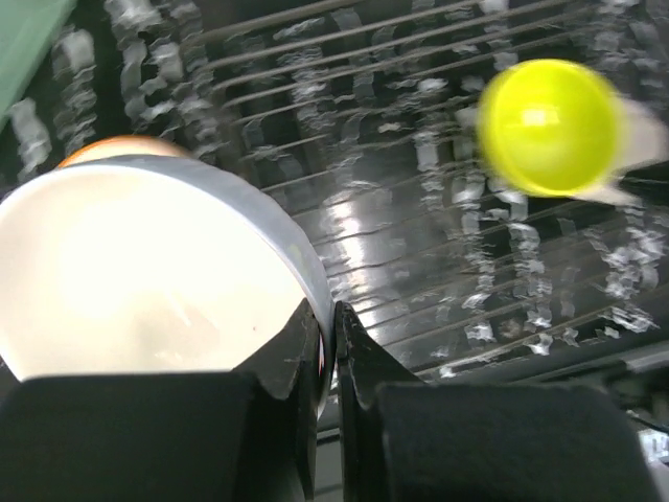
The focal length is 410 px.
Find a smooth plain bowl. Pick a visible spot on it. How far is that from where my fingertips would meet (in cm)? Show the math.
Where the fingertips would meet: pixel (330, 307), depth ≈ 14.9 cm
Smooth plain bowl: pixel (549, 114), depth ≈ 34.5 cm
Forward = object depth - fingertip depth = 34.5 - 14.9 = 19.6 cm
Right of the fingertips ≈ 18.4 cm
Down from the fingertips ≈ -13.9 cm
Straight-line distance = √(forward² + right² + down²) = √(19.6² + 18.4² + (-13.9)²) = 30.3 cm
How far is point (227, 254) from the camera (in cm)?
14.9
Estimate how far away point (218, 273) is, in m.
0.15
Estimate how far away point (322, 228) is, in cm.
38.2
